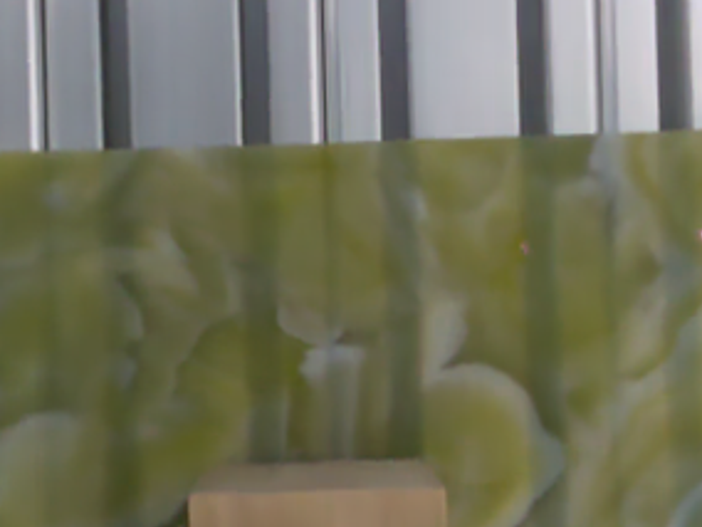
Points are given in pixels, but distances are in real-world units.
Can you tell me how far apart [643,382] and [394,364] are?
7.1 cm

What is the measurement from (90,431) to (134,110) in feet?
0.301

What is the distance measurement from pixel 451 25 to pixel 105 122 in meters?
0.103

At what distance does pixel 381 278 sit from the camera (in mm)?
316

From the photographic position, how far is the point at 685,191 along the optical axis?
1.055 feet

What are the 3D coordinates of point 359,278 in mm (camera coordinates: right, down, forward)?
(2, 4, 316)

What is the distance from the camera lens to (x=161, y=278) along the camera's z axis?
313 millimetres

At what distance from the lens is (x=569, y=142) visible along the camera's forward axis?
1.054ft

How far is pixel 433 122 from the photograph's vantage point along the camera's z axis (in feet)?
1.055

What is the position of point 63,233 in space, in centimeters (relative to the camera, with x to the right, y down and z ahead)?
(-8.1, -0.8, 31.3)

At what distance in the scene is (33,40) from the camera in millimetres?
318

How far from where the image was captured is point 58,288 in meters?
0.312

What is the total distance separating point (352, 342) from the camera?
1.031 feet

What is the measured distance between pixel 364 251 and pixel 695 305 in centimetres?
9.5

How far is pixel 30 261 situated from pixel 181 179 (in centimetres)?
4.8

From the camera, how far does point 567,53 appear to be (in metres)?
0.325

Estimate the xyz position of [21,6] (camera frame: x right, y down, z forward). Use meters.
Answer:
(-0.094, -0.073, 0.319)

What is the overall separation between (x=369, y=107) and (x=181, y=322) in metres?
0.081
